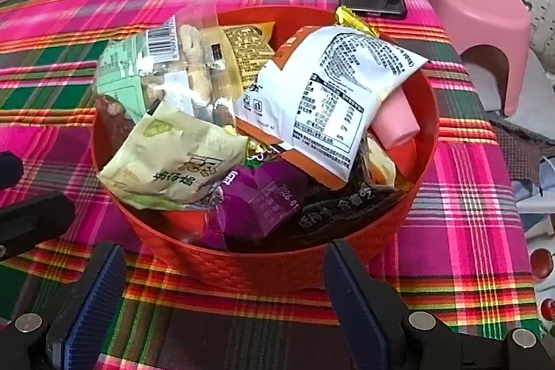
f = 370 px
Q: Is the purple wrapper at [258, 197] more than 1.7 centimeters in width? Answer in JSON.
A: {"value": true}
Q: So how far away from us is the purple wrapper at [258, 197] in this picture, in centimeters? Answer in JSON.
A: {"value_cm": 17.7}
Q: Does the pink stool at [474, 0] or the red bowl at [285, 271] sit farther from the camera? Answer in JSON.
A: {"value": "pink stool"}
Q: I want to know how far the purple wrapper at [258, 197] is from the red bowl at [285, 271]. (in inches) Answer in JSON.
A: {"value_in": 1.5}
